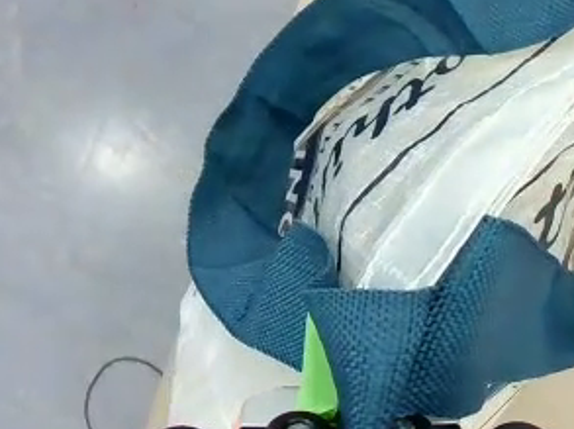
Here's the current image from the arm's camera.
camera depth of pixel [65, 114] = 1.48 metres.
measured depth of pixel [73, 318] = 1.44 metres.
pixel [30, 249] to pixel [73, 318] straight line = 0.18 metres.
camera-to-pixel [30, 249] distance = 1.48 metres.
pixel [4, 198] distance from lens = 1.50 metres.
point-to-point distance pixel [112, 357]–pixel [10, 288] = 0.28 metres.
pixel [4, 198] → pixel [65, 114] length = 0.23 metres.
